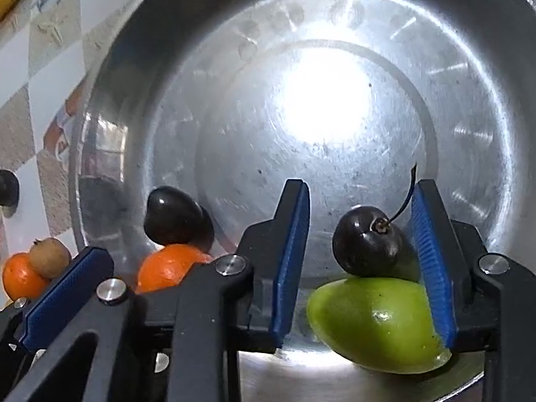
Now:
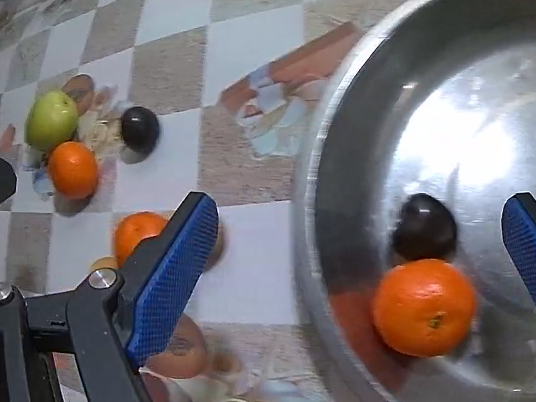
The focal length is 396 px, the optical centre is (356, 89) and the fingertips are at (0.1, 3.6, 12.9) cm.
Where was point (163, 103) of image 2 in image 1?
[16, 159]
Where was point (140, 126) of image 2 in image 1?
[2, 185]
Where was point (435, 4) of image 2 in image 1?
[145, 7]
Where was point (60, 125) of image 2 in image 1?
out of view
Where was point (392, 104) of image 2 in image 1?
[139, 108]
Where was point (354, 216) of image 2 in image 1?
[124, 217]
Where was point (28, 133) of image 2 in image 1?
out of view
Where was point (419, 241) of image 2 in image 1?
[163, 232]
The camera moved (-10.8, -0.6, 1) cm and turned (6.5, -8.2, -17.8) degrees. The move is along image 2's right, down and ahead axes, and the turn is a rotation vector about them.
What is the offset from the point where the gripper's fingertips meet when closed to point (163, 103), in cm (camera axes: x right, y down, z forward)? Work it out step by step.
In image 1: (16, 159)
Lens distortion: too large to triangulate
Depth by eye ≈ 23.5 cm
Right of the camera ≈ -12.5 cm
Down from the camera ≈ 0.9 cm
From the fingertips = (right, down, depth) − fingertips = (-12.5, 0.9, 23.5) − (0.1, 3.6, 12.9) = (-12.6, -2.7, 10.6) cm
Between the fingers? no
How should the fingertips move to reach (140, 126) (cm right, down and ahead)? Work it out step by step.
In image 1: (2, 185)
Lens distortion: too large to triangulate
Depth by eye ≈ 20.8 cm
Right of the camera ≈ -12.8 cm
Down from the camera ≈ 2.1 cm
From the fingertips = (right, down, depth) − fingertips = (-12.8, 2.1, 20.8) − (0.1, 3.6, 12.9) = (-12.9, -1.5, 7.9) cm
Between the fingers? no
